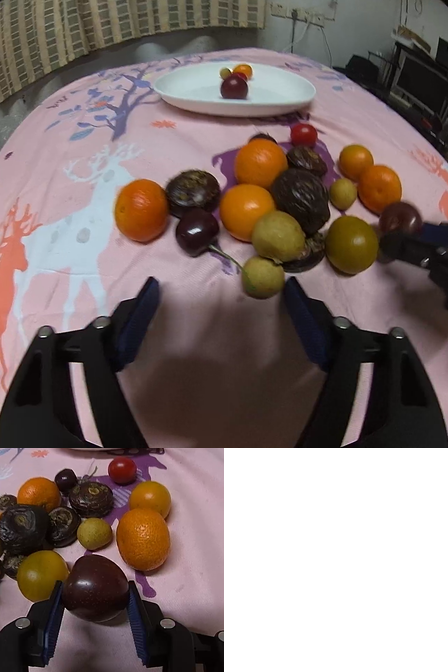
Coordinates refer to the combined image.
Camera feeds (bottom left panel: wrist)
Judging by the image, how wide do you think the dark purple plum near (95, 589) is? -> 3.8 centimetres
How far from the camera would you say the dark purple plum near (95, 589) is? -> 10.0 centimetres
